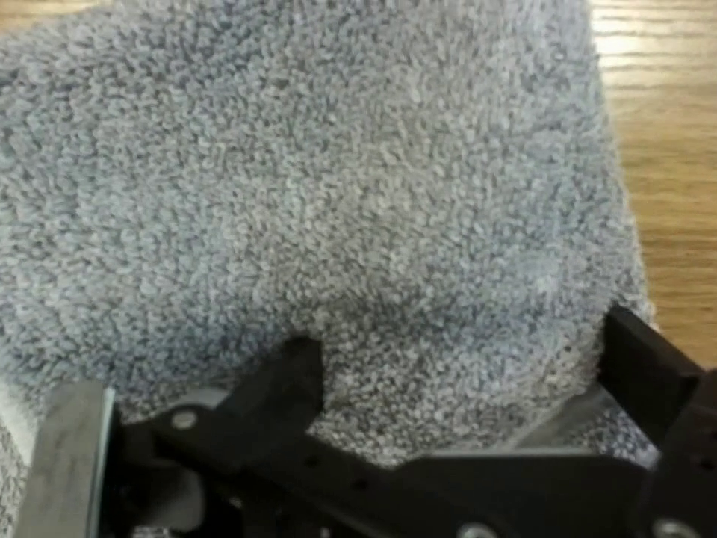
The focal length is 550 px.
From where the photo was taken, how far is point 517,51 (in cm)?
14.6

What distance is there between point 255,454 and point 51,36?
0.114 metres

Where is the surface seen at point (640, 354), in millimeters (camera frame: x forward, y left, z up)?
(136, -70, -21)

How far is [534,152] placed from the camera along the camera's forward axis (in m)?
0.150

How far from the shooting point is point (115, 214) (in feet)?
0.470

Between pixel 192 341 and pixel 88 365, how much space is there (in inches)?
1.12

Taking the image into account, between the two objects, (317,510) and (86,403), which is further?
(86,403)

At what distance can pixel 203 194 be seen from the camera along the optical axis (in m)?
0.145

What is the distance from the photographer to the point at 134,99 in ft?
0.457

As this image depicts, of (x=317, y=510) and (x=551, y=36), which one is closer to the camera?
(x=317, y=510)

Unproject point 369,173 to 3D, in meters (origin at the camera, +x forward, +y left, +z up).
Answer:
(0.146, -0.003, 0.025)

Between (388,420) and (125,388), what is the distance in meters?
0.073

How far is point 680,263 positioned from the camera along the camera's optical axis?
0.189 metres

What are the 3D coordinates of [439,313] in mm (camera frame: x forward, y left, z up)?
(152, -23, -12)

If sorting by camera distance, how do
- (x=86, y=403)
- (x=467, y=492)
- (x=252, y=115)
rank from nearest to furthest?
(x=467, y=492), (x=86, y=403), (x=252, y=115)

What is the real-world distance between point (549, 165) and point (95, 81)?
0.121m

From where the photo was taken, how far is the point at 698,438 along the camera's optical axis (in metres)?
0.091

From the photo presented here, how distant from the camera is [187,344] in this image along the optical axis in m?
0.150

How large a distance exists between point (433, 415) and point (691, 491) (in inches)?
3.32

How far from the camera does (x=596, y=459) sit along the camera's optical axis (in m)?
0.095

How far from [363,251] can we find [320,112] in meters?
0.038

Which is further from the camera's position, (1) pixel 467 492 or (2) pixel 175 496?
(2) pixel 175 496

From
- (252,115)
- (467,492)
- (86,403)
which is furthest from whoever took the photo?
(252,115)
